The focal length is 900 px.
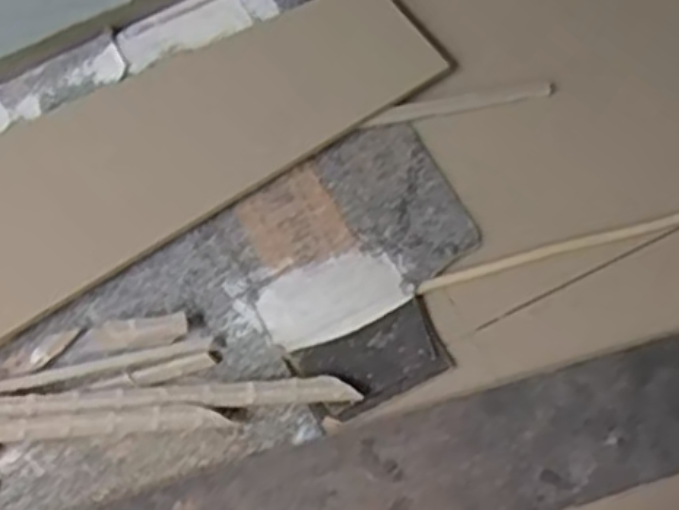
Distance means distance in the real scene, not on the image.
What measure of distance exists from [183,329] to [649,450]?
10.69 inches

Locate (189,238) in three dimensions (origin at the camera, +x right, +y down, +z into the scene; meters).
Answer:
(-0.093, -0.010, 0.557)

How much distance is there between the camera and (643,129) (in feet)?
2.282

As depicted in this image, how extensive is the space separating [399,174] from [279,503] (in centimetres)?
21.2

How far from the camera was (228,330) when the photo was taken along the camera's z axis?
53.5cm

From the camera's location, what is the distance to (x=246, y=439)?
1.680ft

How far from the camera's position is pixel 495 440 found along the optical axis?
0.500 m

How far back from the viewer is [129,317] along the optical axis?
54.3 centimetres

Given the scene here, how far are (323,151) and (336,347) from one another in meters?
0.130

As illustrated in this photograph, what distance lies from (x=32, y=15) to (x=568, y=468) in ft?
1.361

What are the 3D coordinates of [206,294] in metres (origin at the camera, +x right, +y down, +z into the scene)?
(-0.080, 0.024, 0.544)

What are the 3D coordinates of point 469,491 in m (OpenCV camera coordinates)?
(0.072, 0.130, 0.492)

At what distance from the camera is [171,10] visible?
0.600m

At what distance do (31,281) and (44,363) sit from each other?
1.523 feet

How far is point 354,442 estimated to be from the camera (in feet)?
1.653

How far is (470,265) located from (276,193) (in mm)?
129

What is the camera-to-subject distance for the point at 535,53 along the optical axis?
27.82 inches

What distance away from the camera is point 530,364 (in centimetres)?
52.3
